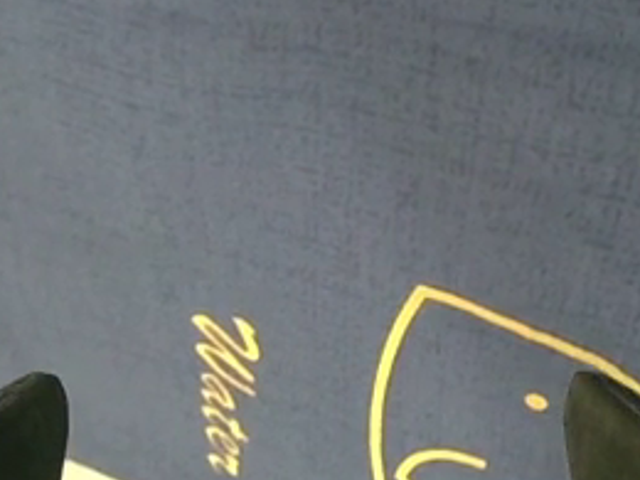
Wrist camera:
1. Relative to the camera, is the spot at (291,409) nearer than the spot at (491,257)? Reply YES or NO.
NO
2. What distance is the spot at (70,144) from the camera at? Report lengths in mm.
312 millimeters
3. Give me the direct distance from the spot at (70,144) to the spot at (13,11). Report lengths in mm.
45 millimeters
